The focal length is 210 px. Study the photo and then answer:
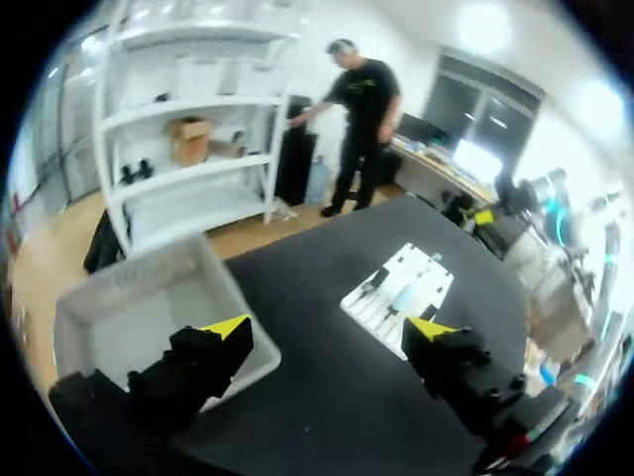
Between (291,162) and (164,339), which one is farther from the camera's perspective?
(291,162)

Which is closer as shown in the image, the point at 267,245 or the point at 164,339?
the point at 164,339

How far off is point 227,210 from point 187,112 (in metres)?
0.842

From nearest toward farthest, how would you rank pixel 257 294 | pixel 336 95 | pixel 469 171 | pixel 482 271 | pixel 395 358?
pixel 395 358, pixel 257 294, pixel 482 271, pixel 336 95, pixel 469 171

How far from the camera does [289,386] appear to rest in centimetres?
22.1

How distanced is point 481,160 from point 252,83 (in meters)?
2.437

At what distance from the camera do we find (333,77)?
1.570 metres

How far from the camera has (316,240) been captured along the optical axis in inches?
18.32

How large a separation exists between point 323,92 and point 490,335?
2.148m

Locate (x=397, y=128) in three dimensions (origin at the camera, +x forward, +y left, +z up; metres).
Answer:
(2.386, -0.958, 1.534)

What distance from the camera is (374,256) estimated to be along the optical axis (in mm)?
469

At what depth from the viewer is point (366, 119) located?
1.210m

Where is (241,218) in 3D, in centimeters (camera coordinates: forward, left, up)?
(163.4, 71.1, 20.0)

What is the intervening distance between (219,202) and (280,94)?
951 millimetres

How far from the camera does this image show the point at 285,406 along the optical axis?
198 millimetres

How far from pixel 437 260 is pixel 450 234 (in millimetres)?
227

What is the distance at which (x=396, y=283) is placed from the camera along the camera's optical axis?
16.14 inches

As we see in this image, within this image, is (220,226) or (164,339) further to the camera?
(220,226)

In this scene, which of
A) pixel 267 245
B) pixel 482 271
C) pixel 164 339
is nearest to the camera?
pixel 164 339

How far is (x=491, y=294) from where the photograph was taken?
0.457 meters

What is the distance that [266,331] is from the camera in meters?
0.276

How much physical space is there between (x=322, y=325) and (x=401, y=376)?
0.495 feet

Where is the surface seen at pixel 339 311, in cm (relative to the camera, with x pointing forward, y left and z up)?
(33.4, -2.1, -11.5)
